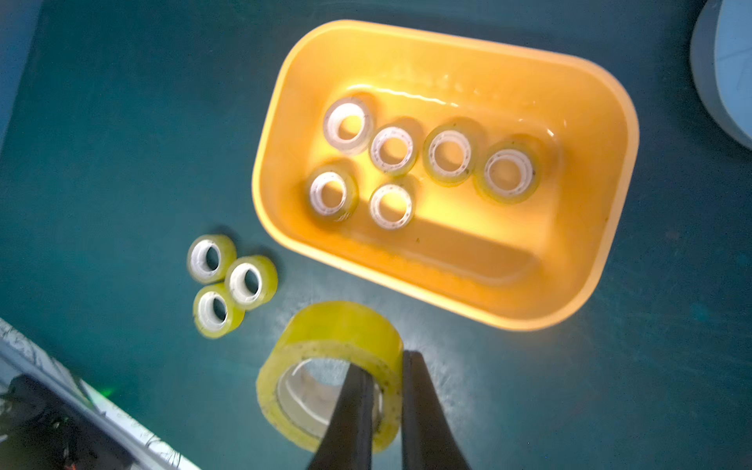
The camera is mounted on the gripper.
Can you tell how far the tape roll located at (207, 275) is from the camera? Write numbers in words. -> Eleven inches
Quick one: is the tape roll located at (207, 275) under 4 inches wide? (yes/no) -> Yes
